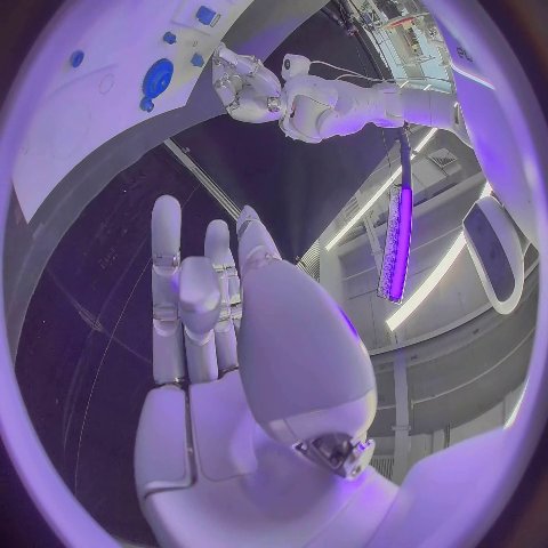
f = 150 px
The distance between the camera and the spot at pixel x=362, y=143 comes out to 100 centimetres.
The straight-line distance between the spot at pixel x=248, y=176 and the spot at pixel x=361, y=319 is 268 centimetres.
The spot at pixel x=232, y=186 and the spot at pixel x=377, y=142 sit about 134 centimetres from each other.
The actual distance between the spot at pixel x=362, y=143 and the spot at pixel x=136, y=210 is close to 170 centimetres.
The estimated depth of the spot at pixel x=136, y=210 from the camera is 64 centimetres.
